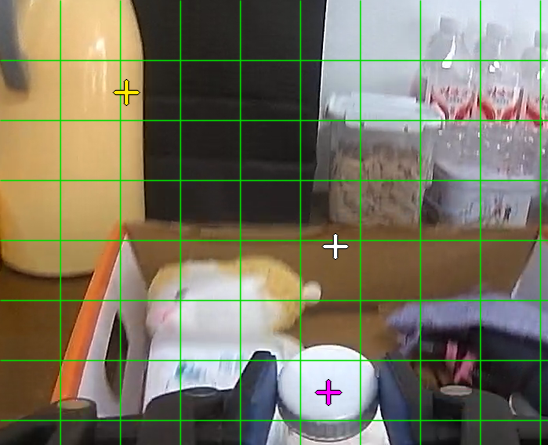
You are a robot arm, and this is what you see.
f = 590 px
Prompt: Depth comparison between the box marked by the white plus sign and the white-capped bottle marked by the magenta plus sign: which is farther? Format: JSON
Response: {"estimate": "box"}

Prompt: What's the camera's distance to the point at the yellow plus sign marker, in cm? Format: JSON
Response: {"estimate_cm": 46}

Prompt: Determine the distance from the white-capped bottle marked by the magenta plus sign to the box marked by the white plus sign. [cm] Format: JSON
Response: {"estimate_cm": 30}

